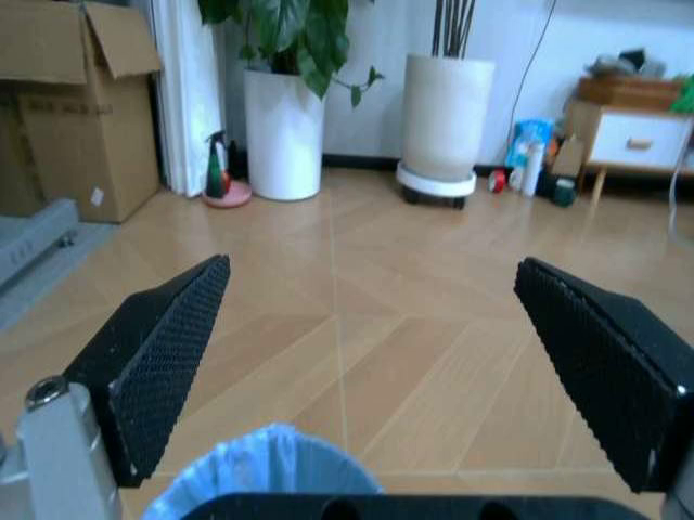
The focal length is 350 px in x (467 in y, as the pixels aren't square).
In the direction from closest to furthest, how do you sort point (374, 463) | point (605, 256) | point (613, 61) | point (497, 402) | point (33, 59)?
point (374, 463) → point (497, 402) → point (33, 59) → point (605, 256) → point (613, 61)

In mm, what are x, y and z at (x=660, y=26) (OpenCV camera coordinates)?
(1801, -1007, 1996)

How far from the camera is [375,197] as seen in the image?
1.773 metres

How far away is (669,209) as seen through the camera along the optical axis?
1979 millimetres

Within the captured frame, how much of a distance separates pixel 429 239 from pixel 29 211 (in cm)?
150.4

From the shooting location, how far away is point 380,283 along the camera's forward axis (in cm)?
114.5

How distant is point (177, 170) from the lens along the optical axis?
155.8 cm

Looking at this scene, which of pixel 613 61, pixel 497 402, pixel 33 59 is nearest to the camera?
pixel 497 402

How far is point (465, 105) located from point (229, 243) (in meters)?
1.090

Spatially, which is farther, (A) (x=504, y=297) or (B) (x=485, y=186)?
(B) (x=485, y=186)

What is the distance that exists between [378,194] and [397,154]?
422 mm

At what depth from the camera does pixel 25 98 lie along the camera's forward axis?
44.50 inches

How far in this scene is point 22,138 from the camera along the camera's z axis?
1174mm

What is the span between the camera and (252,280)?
110.0 centimetres

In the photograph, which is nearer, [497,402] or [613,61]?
[497,402]

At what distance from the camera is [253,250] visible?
124.3cm

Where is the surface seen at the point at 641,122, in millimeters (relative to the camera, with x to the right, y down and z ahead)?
(1548, -545, 1819)

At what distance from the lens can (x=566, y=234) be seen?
1.587m

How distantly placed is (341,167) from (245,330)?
137.1cm

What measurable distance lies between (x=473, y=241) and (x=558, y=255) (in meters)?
0.341

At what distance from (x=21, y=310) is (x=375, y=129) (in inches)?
67.43

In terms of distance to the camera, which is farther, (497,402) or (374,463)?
(497,402)

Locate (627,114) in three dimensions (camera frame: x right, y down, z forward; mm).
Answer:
(1467, -576, 1809)
